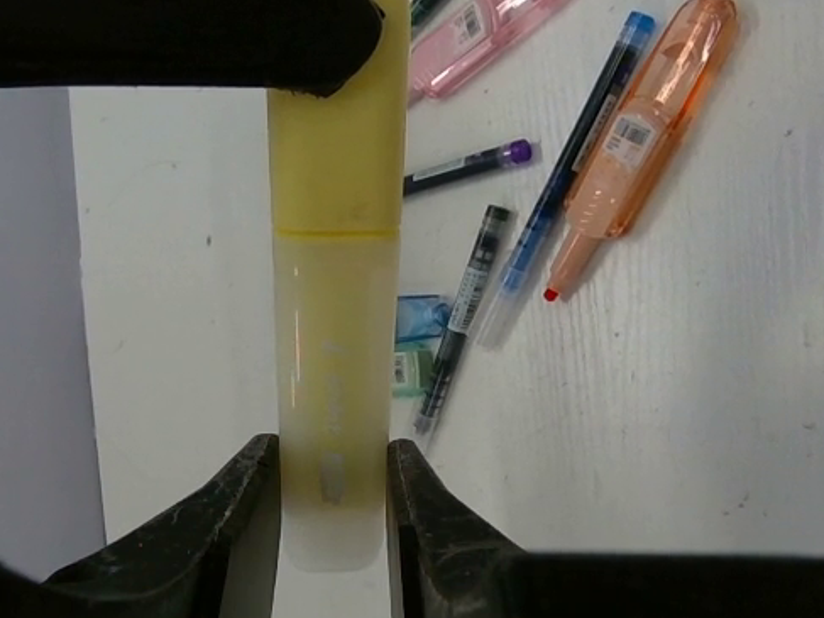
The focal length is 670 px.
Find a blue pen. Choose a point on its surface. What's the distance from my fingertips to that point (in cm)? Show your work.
Where the fingertips would meet: pixel (335, 453), depth ~ 14.9 cm
Blue pen: pixel (516, 280), depth ~ 28.3 cm
Forward = object depth - fingertip depth = 28.3 - 14.9 = 13.4 cm
Right of the fingertips ~ 7.2 cm
Down from the fingertips ~ -5.9 cm
Straight-line distance = sqrt(forward**2 + right**2 + down**2) = sqrt(13.4**2 + 7.2**2 + (-5.9)**2) = 16.3 cm
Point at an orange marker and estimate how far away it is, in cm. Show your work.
Location: (640, 136)
Opposite edges: (604, 130), (665, 165)
Size in the image = sqrt((665 - 604)**2 + (165 - 130)**2) = 70 px
Real size ~ 2.6 cm
Distance from the camera = focal length * real size / size in the image = 670 * 2.6 / 70 = 24.9 cm
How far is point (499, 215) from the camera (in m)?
0.29
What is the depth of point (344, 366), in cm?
13.3
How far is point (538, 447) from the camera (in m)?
0.29
